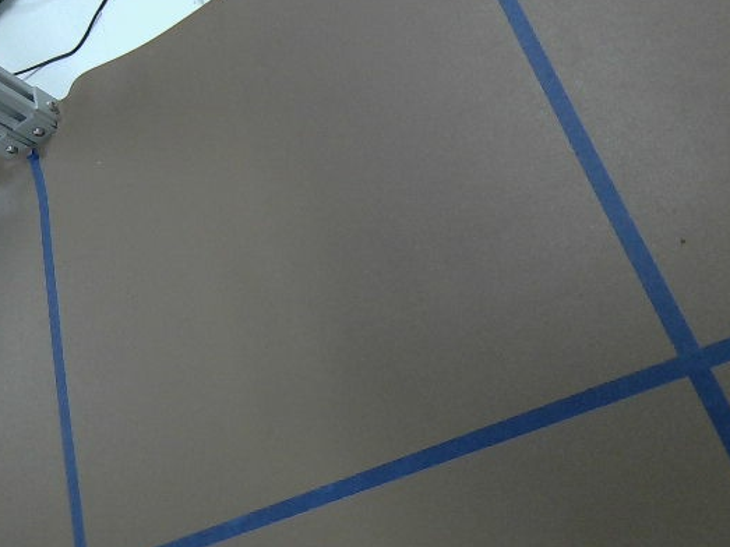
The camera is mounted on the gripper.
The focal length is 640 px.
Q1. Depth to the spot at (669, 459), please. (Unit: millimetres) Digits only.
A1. 302

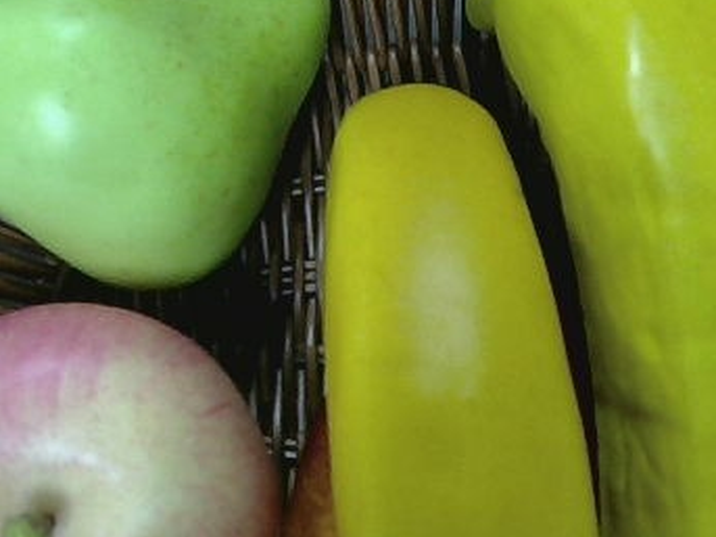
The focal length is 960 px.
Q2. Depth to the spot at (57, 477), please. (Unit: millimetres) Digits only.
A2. 170

